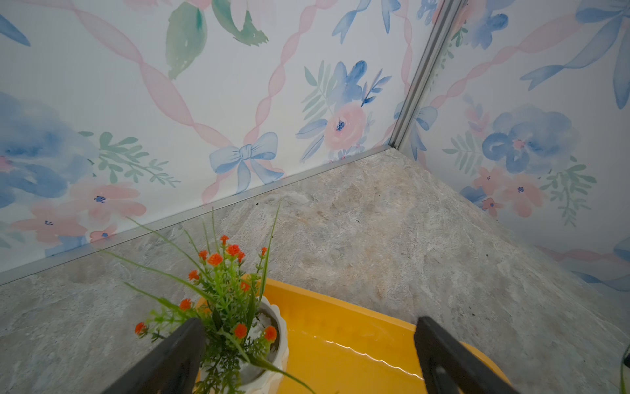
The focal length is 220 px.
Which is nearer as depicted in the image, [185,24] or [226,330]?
[226,330]

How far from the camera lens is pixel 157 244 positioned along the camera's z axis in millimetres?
360

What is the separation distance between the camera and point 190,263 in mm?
346

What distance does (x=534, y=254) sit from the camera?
17.82 inches

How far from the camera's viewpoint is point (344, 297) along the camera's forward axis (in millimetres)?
340

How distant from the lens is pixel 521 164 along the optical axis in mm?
496

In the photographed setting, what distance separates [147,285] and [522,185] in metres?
0.76

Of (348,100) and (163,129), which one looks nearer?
(163,129)

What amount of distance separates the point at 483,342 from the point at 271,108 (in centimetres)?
49.3

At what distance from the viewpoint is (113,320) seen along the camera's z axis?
28.1 cm

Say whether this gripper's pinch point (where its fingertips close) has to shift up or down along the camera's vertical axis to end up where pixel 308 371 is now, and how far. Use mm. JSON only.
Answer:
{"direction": "down", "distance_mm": 143}

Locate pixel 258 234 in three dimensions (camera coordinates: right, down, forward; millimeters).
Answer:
(-94, 58, 398)

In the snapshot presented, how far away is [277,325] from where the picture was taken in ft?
0.76

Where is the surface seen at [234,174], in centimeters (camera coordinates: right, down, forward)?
(-15.7, -5.0, 45.2)

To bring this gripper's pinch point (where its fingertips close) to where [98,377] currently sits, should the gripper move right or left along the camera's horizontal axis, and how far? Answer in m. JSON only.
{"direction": "left", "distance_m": 0.236}

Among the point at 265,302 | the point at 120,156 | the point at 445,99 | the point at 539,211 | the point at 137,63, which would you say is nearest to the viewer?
the point at 265,302

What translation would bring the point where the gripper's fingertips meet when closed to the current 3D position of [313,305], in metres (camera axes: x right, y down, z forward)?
(0.003, 0.072, 0.178)

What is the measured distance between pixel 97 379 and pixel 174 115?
0.32 metres

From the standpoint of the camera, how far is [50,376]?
0.24m

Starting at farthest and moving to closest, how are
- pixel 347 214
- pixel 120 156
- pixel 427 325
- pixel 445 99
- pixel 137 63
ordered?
pixel 445 99
pixel 347 214
pixel 120 156
pixel 137 63
pixel 427 325

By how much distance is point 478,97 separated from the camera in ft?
1.71

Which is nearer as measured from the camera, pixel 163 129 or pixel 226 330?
pixel 226 330

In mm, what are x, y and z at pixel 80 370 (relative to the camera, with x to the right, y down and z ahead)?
(-258, 178, 245)

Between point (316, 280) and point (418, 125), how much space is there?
21.76 inches

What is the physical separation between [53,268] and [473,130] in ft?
2.79

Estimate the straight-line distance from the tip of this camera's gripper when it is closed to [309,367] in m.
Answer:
0.22

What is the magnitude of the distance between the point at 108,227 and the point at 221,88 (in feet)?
0.94
